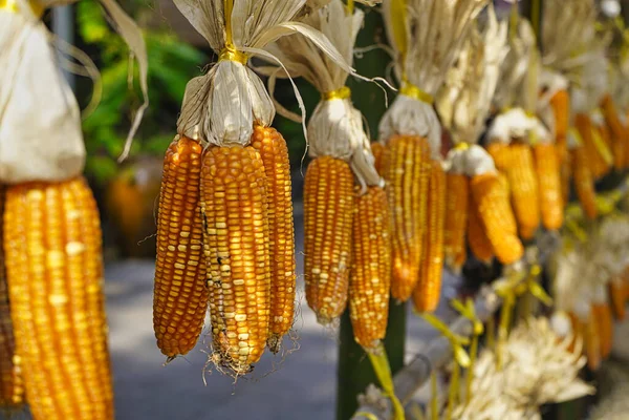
If you stretched a string from pixel (71, 198) straight to the bundle of corn located at (468, 130), how long would it be (centimeters)?

That's roughly 61.2 cm.

Measure the straight-line distance from pixel (543, 186) to pixel (287, 298). Give it in centimeters.

roughly 66.6 cm

i need the depth for pixel (543, 186)
Give it in centimeters.

Around 129.7 cm.

